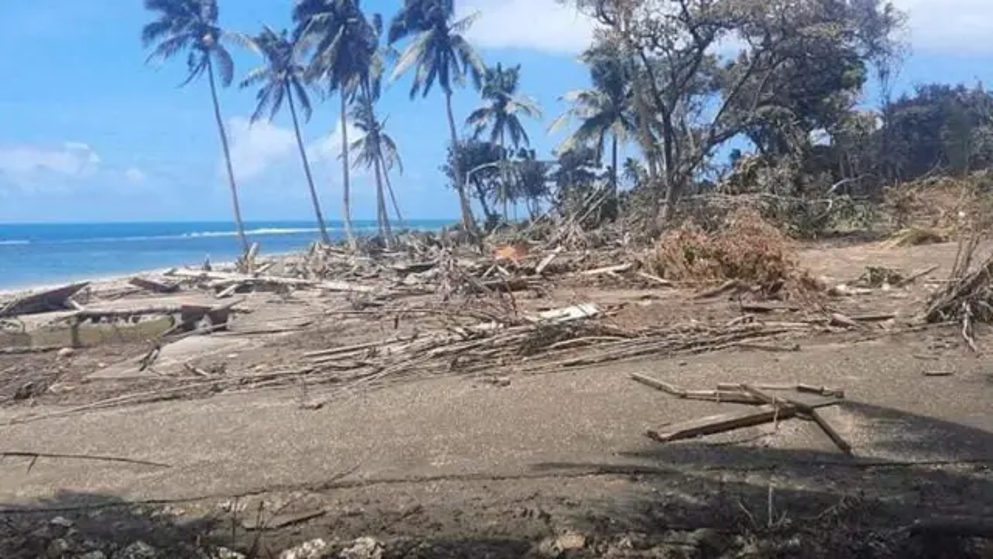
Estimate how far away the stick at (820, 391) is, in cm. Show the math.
Edge pixels: (795, 386), (844, 394)
Actual size ≈ 36.7 cm
Apparent size = √((844 − 795)² + (394 − 386)²) = 50 px
Focal length ≈ 930 px
Distance = focal length × actual size / apparent size = 930 × 36.7 / 50 = 682.6 cm
